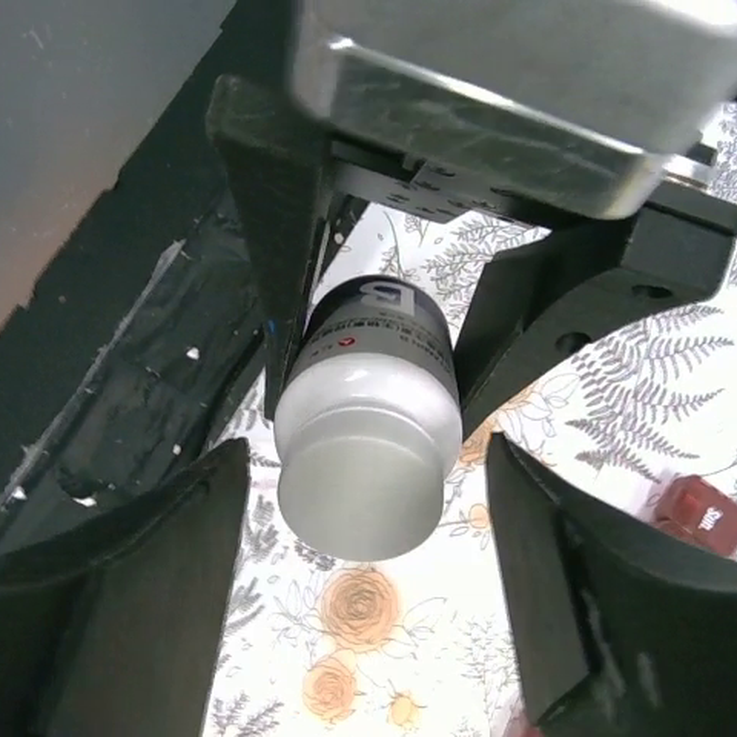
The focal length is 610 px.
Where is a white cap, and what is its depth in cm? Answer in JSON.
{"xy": [361, 487], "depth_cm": 13.8}
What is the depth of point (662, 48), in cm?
5.2
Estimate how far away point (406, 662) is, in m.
0.302
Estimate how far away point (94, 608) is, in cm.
6.8
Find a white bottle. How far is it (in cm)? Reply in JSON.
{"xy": [367, 418], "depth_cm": 13.9}
